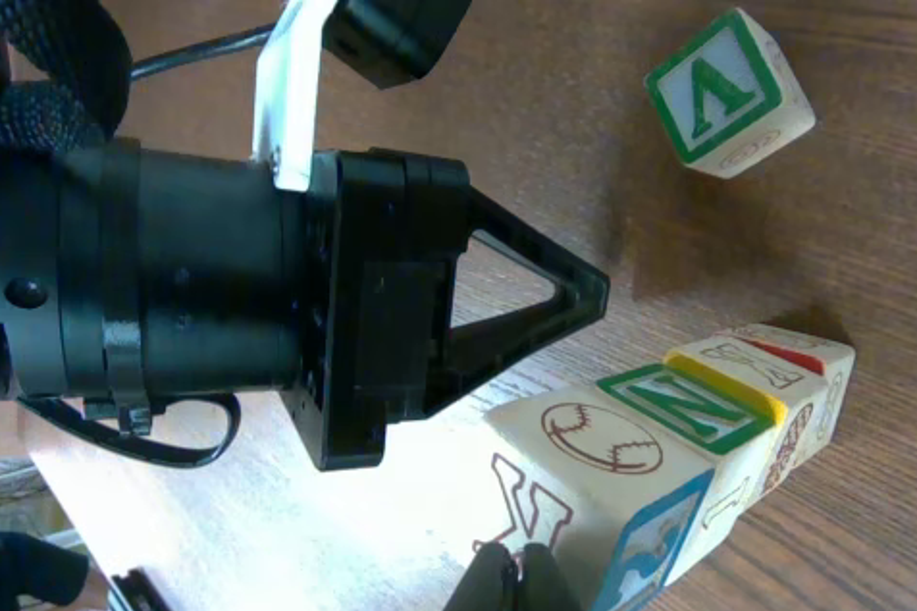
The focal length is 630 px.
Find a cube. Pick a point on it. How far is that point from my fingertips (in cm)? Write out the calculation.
Where the fingertips would meet: at (511, 574), depth ≈ 9.5 cm
Cube: at (734, 108), depth ≈ 16.1 cm
Forward = object depth − fingertip depth = 16.1 − 9.5 = 6.6 cm
Right of the fingertips ≈ 5.8 cm
Down from the fingertips ≈ -9.6 cm
Distance = √(forward² + right² + down²) = √(6.6² + 5.8² + (-9.6)²) = 13.0 cm
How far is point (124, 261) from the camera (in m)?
0.12
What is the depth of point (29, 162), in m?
0.12
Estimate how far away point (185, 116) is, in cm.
41.6
